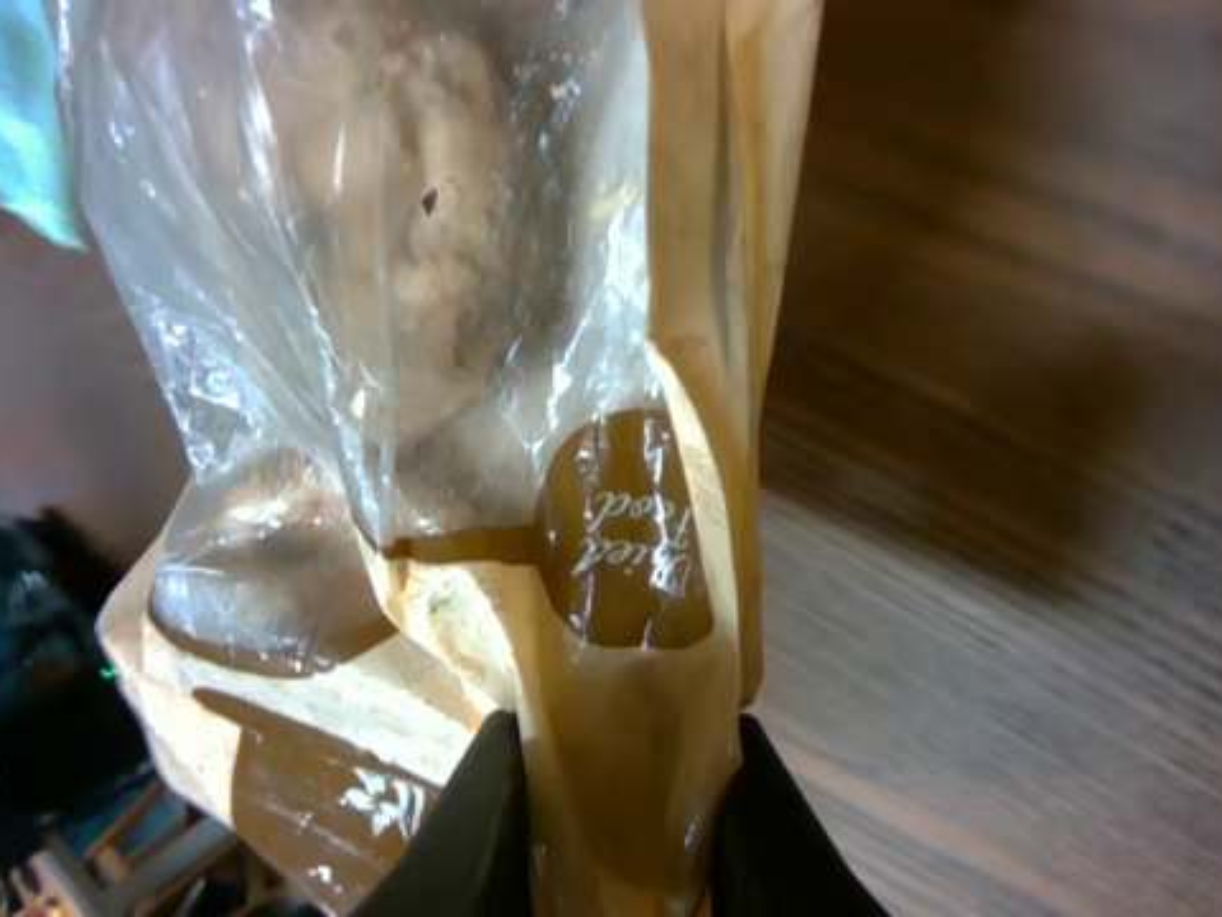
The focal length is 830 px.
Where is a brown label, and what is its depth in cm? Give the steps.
Position in the image: (619, 561)
Opposite edges: (593, 423), (636, 646)
Apparent size = sqrt((636 - 593)^2 + (646 - 423)^2) = 227 px
True size ≈ 2.4 cm
Distance from the camera = focal length * true size / apparent size = 830 * 2.4 / 227 = 8.8 cm
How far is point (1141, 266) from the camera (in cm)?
11.7
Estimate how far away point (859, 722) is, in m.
0.182
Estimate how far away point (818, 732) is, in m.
0.190
